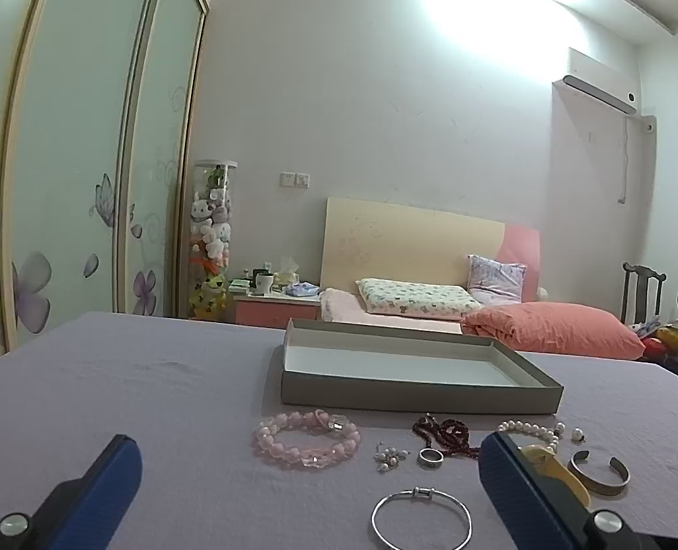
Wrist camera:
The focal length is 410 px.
Seen from the camera, the spot at (562, 105) lies further off than the spot at (447, 549) by about 233 centimeters.
Straight-line distance, the spot at (55, 51) to the spot at (115, 489): 127 centimeters.
The spot at (494, 265) is at a depth of 245 centimeters.
The distance from the camera to the spot at (279, 61) exceeds that to the spot at (115, 489) by 224 centimeters.
